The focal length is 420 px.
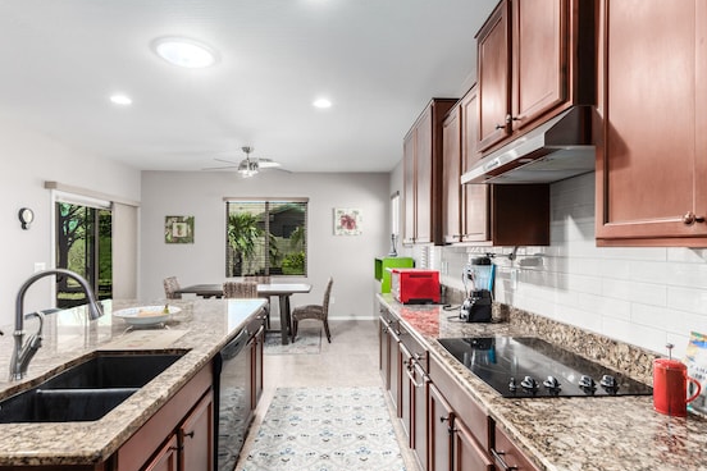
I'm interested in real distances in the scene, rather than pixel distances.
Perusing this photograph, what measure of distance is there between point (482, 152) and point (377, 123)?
2.43 metres

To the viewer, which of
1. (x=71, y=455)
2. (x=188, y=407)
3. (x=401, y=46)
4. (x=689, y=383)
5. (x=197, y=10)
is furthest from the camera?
(x=401, y=46)

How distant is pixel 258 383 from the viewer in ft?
10.3

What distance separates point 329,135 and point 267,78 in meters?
1.63

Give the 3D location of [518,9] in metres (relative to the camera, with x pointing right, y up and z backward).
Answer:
(0.63, 0.86, -1.63)

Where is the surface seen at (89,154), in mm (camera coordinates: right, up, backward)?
(-3505, 1072, -5526)

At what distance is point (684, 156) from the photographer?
0.91 m

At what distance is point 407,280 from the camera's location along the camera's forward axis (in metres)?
3.22

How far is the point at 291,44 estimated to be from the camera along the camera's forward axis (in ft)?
8.49

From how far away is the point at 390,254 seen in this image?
658cm

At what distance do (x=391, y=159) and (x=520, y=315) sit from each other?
4009mm

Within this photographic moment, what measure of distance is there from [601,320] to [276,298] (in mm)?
5946

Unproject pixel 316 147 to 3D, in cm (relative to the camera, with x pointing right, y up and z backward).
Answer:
(-46, 110, -531)

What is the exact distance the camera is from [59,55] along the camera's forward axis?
108 inches

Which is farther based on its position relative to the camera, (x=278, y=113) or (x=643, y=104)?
(x=278, y=113)

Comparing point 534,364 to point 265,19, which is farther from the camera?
point 265,19

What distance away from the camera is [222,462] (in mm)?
2024

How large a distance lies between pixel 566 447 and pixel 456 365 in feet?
2.16

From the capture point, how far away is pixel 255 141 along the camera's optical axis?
194 inches

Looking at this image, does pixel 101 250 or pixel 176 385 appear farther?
pixel 101 250

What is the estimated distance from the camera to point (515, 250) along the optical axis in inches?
97.0

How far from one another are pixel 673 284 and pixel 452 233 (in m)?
1.43

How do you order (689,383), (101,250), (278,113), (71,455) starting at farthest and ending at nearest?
(101,250) > (278,113) > (689,383) > (71,455)
